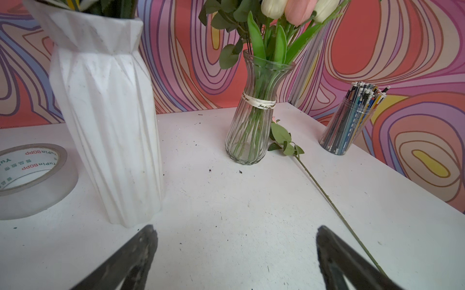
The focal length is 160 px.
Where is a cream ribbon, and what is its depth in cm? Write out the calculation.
Location: (265, 105)
Edges: (242, 98), (274, 106)
Span in the image = sqrt((274 - 242)**2 + (106 - 98)**2) = 33 px
True span ~ 6.4 cm
Distance from the camera = focal length * true span / span in the image = 160 * 6.4 / 33 = 31.0 cm
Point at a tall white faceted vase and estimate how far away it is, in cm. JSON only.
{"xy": [100, 83], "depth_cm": 12.7}
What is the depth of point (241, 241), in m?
0.250
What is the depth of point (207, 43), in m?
0.489
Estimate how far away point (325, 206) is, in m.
0.337
